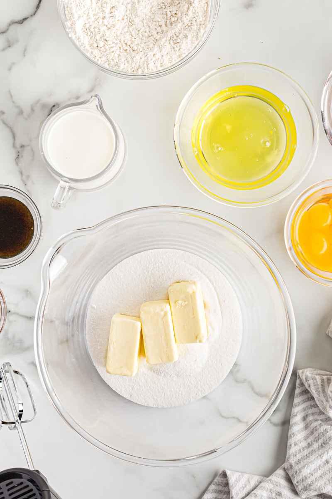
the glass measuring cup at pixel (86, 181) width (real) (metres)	0.10
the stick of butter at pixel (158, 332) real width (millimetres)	35
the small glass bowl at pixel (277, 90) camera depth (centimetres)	48
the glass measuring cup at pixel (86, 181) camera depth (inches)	18
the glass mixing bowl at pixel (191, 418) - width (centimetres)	32
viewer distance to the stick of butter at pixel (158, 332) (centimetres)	44
